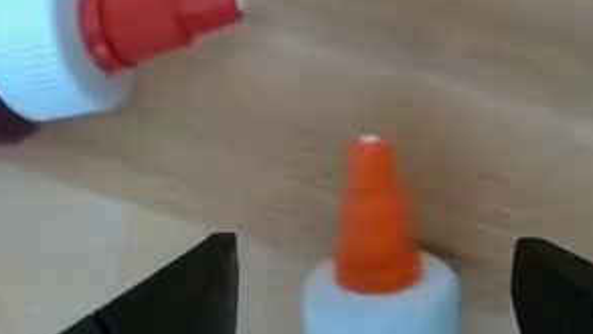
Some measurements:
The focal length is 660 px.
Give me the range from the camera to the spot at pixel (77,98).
~10.8 cm

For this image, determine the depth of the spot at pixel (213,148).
~13.6 cm

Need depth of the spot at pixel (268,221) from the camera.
~13.8 cm

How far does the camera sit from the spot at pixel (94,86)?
~10.9 cm

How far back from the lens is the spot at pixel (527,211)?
~12.7 cm

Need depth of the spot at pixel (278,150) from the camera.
~13.3 cm

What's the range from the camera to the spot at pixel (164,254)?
~14.6 cm

